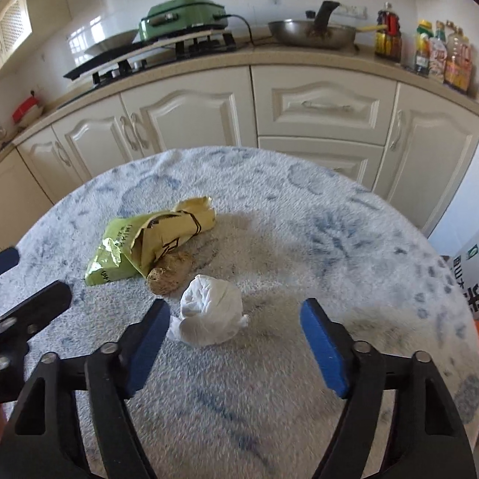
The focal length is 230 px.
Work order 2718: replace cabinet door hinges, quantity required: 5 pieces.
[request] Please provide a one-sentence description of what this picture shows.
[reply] A gripper with blue-padded fingers is positioned over a fuzzy white-and-blue surface holding a crumpled white tissue, a small brown lump and a green and gold wrapper, with kitchen cabinets and a stove in the background.
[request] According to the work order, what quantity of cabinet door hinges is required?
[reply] 5 pieces
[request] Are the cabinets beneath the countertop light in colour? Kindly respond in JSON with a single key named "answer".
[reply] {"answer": "yes"}
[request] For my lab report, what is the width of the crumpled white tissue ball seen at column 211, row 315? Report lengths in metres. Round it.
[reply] 0.04
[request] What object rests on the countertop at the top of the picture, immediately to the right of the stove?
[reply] A frying pan
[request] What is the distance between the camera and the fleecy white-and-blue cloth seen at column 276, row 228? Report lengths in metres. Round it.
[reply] 0.17
